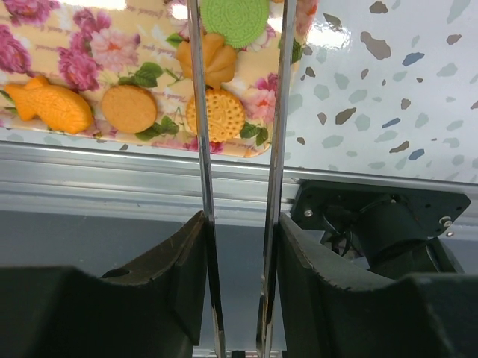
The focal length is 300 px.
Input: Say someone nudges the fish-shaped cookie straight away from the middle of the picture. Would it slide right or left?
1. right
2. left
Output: 2.
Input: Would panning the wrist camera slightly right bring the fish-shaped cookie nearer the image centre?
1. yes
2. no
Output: 2.
